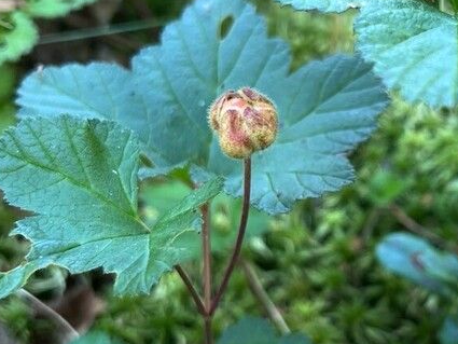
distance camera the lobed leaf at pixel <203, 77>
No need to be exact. 8in
